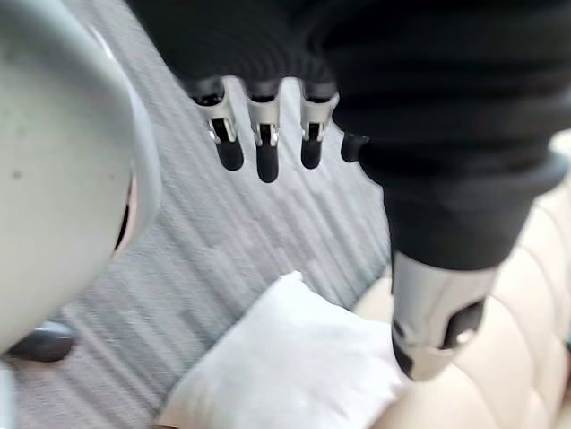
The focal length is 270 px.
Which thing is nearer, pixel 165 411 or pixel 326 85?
pixel 326 85

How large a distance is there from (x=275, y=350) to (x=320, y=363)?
0.091 meters

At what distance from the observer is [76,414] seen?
463 mm

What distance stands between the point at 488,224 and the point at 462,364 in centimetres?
58.0

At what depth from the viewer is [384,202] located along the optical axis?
6.6cm

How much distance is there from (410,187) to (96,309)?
59.8 centimetres

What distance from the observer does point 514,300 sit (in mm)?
585

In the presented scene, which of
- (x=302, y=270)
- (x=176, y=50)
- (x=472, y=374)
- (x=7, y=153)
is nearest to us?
(x=176, y=50)

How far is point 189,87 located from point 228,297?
0.591 metres

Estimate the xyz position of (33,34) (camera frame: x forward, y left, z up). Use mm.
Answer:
(111, 101, 72)

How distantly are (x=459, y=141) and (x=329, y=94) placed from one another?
10.6 centimetres

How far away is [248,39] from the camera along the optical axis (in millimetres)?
65

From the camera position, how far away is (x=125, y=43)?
1.834 ft

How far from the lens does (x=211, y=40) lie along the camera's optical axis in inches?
2.62

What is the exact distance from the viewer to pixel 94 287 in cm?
49.6

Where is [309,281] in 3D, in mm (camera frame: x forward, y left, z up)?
(771, -70, -192)

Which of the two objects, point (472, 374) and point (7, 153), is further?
point (472, 374)

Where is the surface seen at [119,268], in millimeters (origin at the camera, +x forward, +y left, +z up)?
(520, 313, -103)

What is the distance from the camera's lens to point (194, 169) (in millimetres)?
619

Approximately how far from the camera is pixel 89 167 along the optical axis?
0.138 meters

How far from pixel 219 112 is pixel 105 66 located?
70 millimetres

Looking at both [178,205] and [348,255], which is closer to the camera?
[178,205]

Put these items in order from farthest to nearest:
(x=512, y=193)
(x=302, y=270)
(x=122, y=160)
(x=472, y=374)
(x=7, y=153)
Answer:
(x=302, y=270) > (x=472, y=374) > (x=122, y=160) > (x=7, y=153) > (x=512, y=193)
